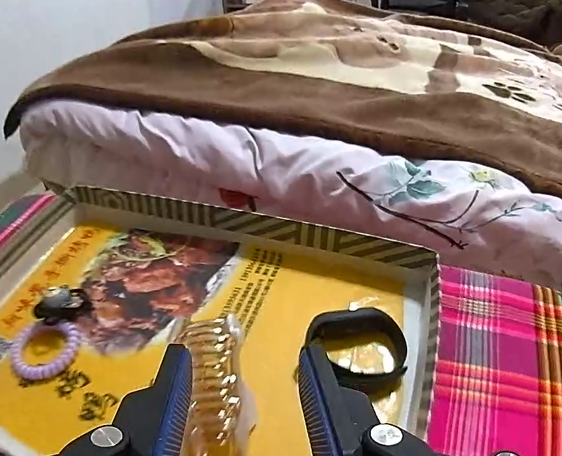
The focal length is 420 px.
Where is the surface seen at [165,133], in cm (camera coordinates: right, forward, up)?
(-18.3, 63.6, 15.4)

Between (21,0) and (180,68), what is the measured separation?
94.2 centimetres

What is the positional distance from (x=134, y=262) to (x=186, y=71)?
1.951 ft

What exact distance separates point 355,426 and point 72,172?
77.5 cm

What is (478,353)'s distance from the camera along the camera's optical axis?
0.25 metres

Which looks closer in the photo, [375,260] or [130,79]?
[375,260]

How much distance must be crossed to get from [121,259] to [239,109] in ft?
1.35

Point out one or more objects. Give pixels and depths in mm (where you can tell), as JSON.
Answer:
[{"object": "black band", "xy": [360, 344]}, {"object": "yellow printed box lid", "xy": [431, 286], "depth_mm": 274}, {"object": "bear charm", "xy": [61, 302], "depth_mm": 250}]

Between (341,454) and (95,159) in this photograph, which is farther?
(95,159)

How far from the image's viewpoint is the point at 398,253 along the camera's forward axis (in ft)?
0.96

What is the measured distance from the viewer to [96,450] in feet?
0.22

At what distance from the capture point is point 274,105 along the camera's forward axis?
67.8 cm

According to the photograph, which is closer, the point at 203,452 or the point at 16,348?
the point at 203,452

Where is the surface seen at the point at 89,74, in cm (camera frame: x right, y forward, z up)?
(-37.5, 72.9, 31.5)

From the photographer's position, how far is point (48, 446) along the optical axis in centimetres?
19.0

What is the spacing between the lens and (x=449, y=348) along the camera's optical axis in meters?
0.26

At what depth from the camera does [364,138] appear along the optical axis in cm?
60.2

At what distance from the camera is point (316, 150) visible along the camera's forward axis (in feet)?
1.89
